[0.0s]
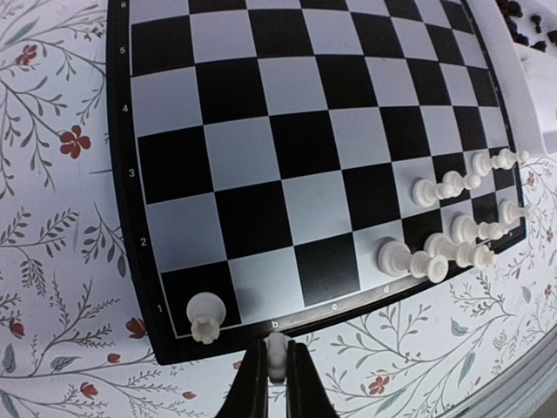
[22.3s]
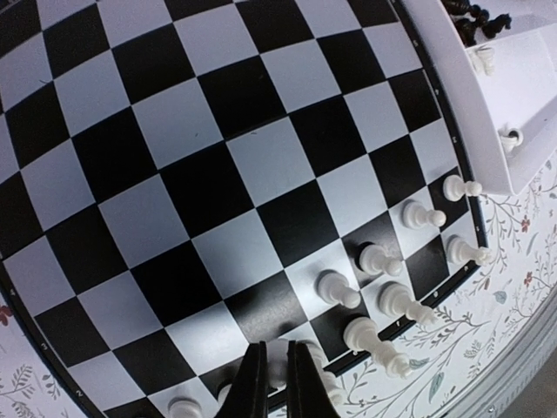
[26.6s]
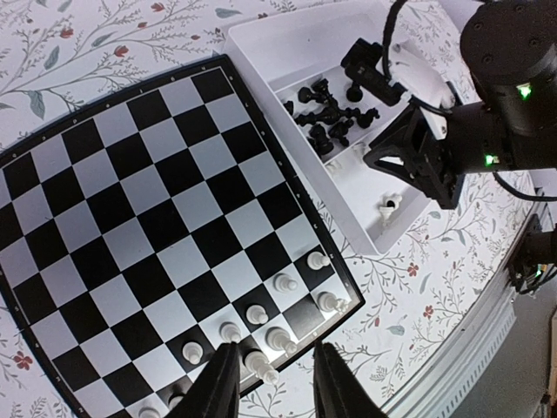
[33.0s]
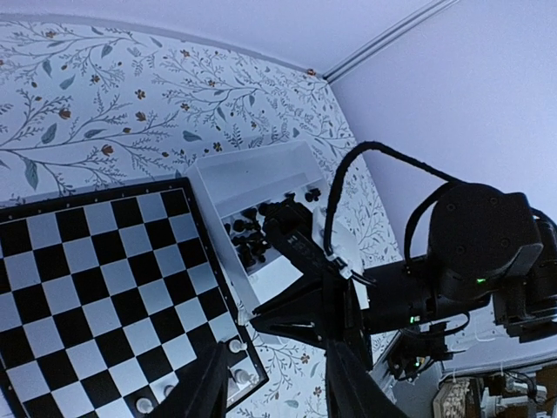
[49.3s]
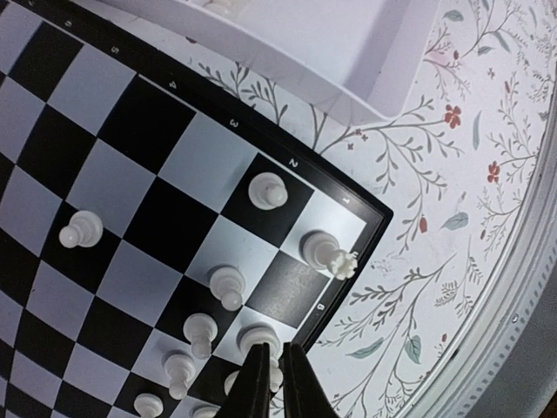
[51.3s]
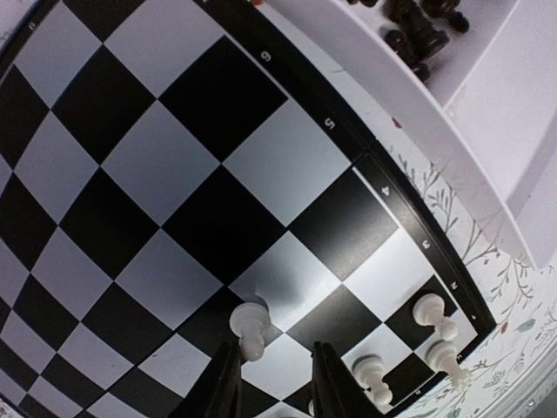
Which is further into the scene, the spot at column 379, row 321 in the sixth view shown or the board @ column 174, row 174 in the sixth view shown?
the spot at column 379, row 321 in the sixth view shown
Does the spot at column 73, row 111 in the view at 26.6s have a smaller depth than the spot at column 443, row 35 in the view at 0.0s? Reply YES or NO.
NO
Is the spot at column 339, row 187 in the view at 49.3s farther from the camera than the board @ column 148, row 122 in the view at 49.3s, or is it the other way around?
the spot at column 339, row 187 in the view at 49.3s
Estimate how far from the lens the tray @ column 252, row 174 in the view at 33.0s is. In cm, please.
46.8 cm
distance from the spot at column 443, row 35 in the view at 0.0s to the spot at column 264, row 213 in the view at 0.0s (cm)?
18.5 cm
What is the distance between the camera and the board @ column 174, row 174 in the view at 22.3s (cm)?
12.1 cm
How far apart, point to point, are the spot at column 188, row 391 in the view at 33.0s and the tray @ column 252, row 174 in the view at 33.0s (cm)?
41.6 cm
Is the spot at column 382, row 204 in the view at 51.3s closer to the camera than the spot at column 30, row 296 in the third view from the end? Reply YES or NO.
YES
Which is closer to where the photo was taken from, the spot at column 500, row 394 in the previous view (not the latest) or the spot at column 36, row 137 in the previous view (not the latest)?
the spot at column 36, row 137 in the previous view (not the latest)
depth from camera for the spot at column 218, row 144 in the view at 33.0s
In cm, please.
44.4 cm
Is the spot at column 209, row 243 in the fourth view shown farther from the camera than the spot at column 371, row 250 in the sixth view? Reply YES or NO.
YES
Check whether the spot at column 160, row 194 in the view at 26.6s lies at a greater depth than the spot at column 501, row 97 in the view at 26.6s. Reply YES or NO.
YES
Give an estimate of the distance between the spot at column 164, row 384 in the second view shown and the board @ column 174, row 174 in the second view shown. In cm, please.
10.4 cm
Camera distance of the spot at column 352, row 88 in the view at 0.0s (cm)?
14.9 cm
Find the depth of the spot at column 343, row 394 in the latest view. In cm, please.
6.2 cm
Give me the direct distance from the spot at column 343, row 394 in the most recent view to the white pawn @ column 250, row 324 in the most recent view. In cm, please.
4.6 cm
